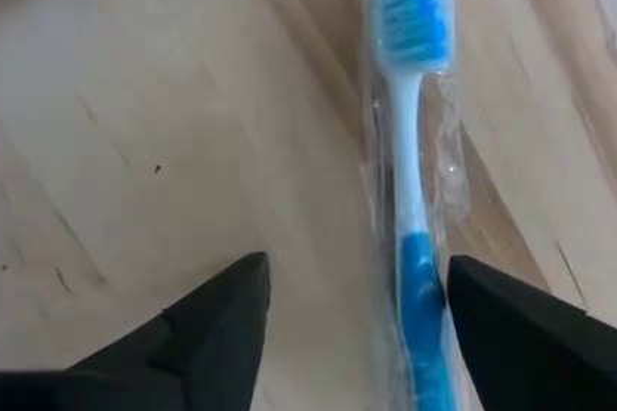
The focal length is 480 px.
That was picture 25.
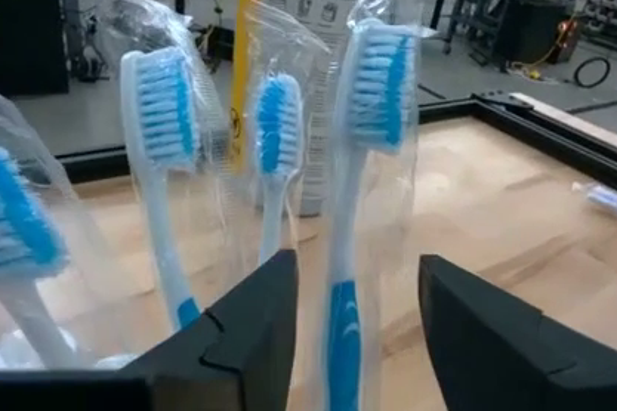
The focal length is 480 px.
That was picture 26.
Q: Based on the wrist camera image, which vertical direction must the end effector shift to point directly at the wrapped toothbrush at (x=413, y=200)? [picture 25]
up
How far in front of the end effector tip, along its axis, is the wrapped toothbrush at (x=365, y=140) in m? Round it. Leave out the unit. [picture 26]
0.01
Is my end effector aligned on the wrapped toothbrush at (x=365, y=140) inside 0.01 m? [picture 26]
Nope.
